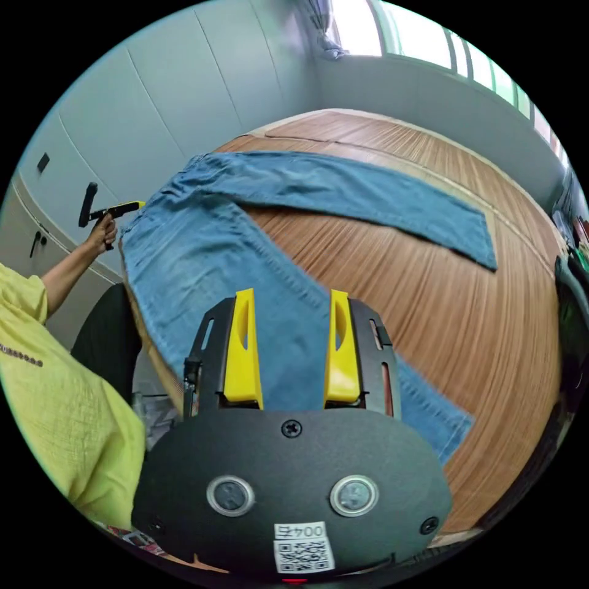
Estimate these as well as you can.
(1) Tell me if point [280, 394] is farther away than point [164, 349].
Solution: No
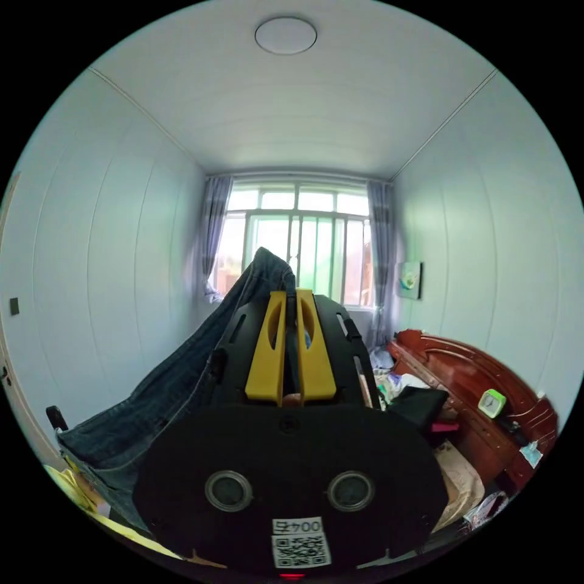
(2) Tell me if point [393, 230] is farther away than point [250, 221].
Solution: No
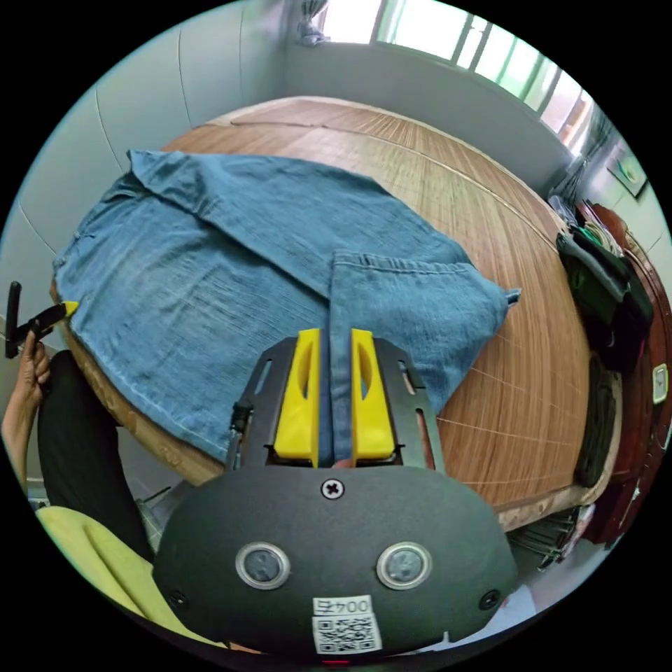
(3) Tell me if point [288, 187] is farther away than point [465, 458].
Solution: Yes
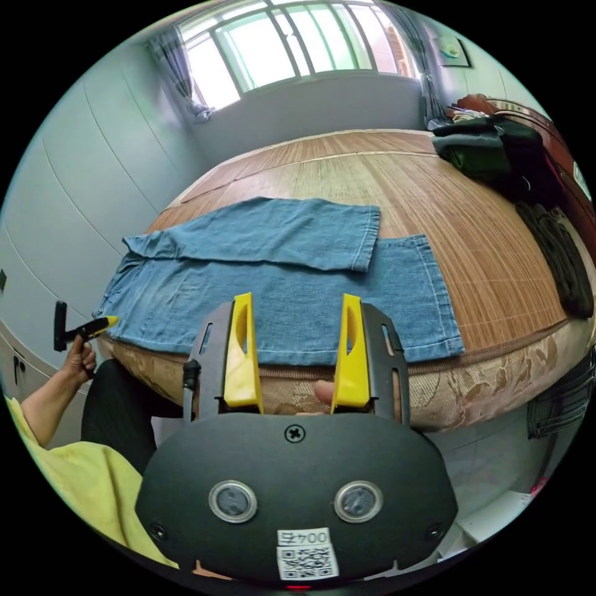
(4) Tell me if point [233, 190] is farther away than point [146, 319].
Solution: Yes
